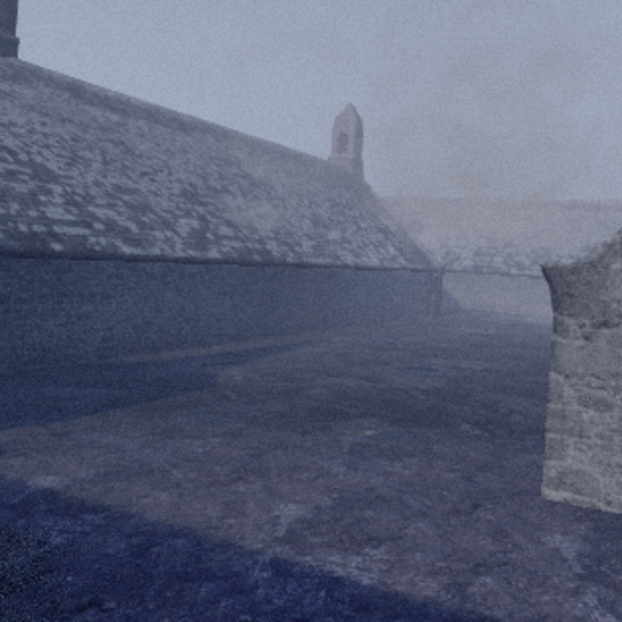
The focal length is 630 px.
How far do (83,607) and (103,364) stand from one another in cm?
1223

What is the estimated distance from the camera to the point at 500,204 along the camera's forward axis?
5053 centimetres

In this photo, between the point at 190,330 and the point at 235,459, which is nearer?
the point at 235,459

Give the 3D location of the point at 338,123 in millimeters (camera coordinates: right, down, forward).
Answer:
(1942, -12205, 40122)

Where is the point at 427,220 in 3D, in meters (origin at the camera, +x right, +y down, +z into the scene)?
(10.02, -7.78, 52.07)

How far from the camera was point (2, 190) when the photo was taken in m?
17.0

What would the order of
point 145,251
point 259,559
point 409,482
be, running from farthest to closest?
point 145,251
point 409,482
point 259,559

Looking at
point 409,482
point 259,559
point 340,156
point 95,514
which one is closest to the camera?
point 259,559

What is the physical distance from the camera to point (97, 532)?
7.66 m

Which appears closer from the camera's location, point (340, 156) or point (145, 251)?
point (145, 251)

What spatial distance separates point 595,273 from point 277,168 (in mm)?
25178

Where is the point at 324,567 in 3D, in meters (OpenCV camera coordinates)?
(0.20, 2.61, 6.81)

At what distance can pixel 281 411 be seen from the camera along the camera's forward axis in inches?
524

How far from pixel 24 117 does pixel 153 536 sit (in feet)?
55.2

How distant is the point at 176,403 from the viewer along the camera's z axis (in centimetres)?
1372

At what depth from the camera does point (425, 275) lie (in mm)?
36907

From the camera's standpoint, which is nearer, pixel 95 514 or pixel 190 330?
pixel 95 514

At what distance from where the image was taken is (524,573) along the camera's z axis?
6.64 metres

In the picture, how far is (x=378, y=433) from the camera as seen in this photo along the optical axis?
39.0 feet

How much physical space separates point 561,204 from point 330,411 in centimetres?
4111

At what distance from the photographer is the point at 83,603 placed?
6209 millimetres

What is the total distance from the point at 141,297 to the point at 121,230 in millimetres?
2011

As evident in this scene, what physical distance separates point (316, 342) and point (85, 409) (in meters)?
11.8
